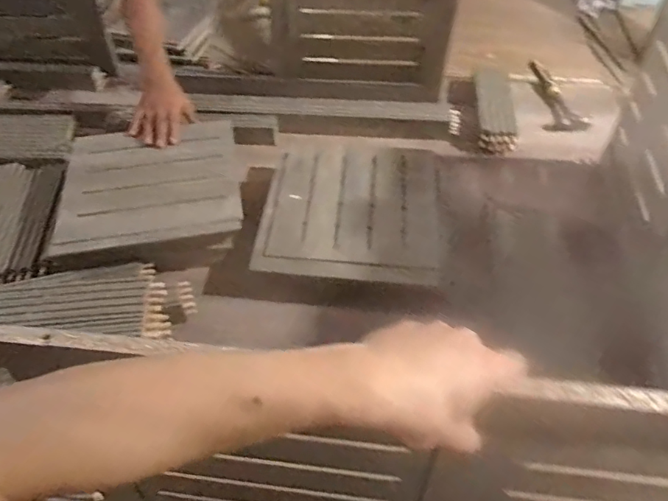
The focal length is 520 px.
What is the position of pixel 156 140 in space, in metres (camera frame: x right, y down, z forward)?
(-0.360, -0.223, 1.031)

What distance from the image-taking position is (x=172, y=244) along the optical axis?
86.9 centimetres

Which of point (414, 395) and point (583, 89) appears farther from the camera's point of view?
point (583, 89)

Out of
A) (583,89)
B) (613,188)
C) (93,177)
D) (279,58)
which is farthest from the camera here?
(583,89)

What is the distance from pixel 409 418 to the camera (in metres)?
0.315

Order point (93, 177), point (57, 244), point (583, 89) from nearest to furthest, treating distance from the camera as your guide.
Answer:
point (57, 244) → point (93, 177) → point (583, 89)

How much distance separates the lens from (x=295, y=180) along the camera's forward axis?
1024 millimetres

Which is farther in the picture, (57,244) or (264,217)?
(264,217)

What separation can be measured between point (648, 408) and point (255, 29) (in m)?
1.131

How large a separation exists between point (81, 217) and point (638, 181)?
96.5cm

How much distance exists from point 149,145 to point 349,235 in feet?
1.446

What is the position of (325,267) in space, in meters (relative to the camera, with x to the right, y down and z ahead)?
(-0.015, 0.030, 0.899)

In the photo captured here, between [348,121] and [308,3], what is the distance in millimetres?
289

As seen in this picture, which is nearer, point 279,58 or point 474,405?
point 474,405

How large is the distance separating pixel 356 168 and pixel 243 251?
290 mm

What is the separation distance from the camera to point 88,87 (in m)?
1.309

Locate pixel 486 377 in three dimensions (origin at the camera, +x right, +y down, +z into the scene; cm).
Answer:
(9.7, 8.1, 34.0)

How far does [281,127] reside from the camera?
1.251 meters

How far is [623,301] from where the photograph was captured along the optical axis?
85.4 centimetres

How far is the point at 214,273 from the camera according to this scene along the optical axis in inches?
36.52

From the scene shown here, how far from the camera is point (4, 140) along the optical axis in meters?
1.245

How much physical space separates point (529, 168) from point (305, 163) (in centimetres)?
49.2

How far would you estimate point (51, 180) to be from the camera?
0.970m
